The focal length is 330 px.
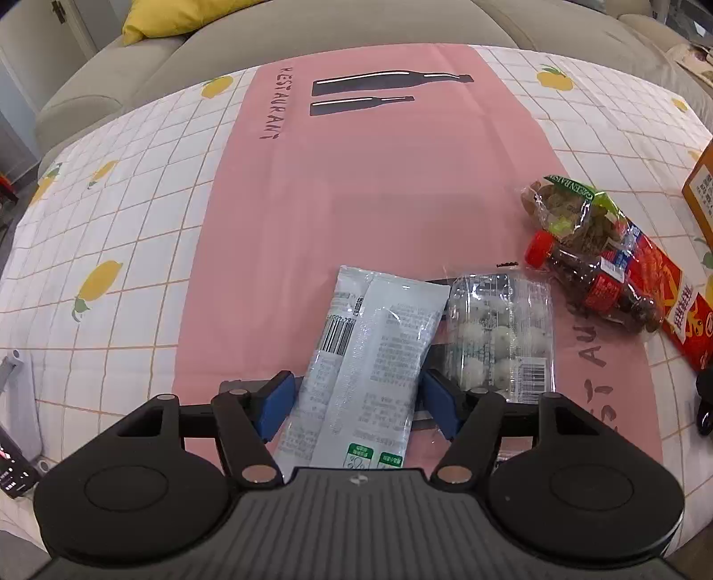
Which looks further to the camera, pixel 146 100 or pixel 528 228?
pixel 146 100

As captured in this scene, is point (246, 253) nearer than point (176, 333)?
No

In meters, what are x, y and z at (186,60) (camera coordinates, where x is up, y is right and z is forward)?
(0.452, -0.328, 0.443)

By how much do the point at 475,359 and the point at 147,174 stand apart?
34.2 cm

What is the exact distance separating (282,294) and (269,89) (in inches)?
10.74

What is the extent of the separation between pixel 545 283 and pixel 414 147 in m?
0.145

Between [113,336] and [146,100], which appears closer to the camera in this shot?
[113,336]

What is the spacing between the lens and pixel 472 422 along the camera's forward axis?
8.2cm

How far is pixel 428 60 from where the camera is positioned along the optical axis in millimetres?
318

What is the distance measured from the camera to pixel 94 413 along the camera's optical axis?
170mm

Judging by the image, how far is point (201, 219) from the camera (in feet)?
0.761

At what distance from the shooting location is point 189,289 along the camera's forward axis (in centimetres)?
20.4

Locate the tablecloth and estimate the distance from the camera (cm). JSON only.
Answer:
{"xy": [357, 179], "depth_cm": 23.0}

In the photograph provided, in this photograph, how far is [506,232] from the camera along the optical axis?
199mm

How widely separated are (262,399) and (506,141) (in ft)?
0.870

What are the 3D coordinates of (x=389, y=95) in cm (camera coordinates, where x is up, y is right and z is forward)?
(19.9, 2.9, 28.2)

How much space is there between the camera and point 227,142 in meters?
0.275

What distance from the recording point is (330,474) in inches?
2.39
